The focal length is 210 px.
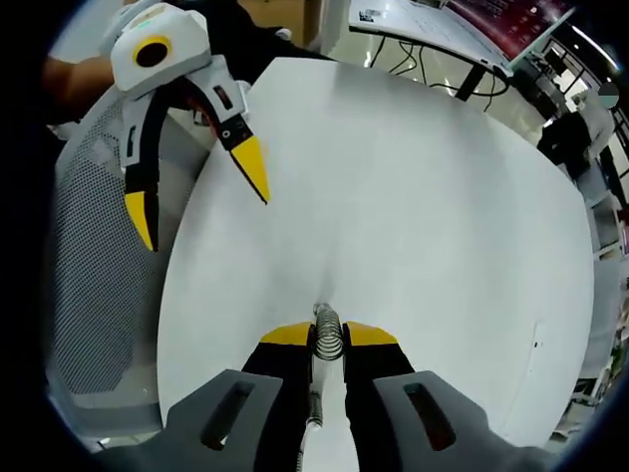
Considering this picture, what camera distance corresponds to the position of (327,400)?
0.555ft

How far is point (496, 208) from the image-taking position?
0.764 feet

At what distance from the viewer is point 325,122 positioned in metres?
0.262

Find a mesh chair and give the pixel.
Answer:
(95, 247)

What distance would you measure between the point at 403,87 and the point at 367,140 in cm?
18.4

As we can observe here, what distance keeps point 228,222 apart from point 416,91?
39.2 cm

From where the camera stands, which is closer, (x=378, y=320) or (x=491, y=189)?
(x=378, y=320)

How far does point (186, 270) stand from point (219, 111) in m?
0.169

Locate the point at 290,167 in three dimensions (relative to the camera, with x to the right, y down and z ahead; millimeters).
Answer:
(-28, -80, 240)

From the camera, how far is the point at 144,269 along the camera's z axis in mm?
203

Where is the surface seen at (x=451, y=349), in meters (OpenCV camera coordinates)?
(0.157, 0.132, 0.182)

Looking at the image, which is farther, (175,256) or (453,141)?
(453,141)

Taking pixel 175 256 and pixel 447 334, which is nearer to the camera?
pixel 447 334

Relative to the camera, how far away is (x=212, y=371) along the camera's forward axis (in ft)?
0.572

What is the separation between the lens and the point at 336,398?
0.557 ft

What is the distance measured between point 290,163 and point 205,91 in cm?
13.9

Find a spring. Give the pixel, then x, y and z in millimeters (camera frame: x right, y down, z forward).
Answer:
[328,331], at (7, 53, 110)

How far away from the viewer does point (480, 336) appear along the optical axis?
0.184m

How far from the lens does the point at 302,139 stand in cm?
25.3
